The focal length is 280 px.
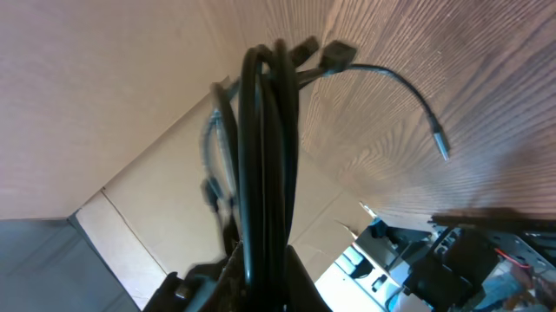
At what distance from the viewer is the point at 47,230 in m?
3.236

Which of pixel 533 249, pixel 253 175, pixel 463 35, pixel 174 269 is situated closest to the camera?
pixel 253 175

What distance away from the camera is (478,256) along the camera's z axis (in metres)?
0.436

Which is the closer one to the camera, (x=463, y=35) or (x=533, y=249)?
(x=463, y=35)

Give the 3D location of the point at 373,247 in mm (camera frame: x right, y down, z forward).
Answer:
(1216, 1160, 3507)

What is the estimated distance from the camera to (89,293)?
10.657 feet

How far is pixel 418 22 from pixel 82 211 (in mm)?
1272

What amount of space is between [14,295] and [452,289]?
4099 millimetres

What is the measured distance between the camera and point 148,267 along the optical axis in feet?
3.353

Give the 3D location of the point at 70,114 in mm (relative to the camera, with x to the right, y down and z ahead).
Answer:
(-486, -95, 663)

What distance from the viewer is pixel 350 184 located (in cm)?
91.3

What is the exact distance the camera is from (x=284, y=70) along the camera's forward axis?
0.290 ft

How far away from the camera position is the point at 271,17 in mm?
475

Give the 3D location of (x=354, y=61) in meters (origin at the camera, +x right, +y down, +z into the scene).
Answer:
(0.110, -0.130, 0.391)

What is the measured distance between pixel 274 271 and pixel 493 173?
39.0 centimetres

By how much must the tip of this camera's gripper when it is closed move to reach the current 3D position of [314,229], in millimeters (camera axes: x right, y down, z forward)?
(142, 236, 926)

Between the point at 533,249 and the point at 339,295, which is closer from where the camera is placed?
the point at 533,249

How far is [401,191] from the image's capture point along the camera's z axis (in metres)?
0.630

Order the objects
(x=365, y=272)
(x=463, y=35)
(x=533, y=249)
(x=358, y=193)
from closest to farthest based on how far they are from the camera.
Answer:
(x=463, y=35), (x=533, y=249), (x=358, y=193), (x=365, y=272)

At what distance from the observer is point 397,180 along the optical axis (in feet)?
1.954

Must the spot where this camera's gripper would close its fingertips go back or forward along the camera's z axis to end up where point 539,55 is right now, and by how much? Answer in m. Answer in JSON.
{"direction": "forward", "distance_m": 0.116}

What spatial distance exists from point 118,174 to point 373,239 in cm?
319.1

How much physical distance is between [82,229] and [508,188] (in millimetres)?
1340

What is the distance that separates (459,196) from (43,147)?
2.937 feet

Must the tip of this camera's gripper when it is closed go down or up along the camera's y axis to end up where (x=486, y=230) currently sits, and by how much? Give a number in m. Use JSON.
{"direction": "down", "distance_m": 0.081}

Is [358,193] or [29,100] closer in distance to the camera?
[29,100]

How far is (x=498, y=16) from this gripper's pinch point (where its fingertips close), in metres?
0.248
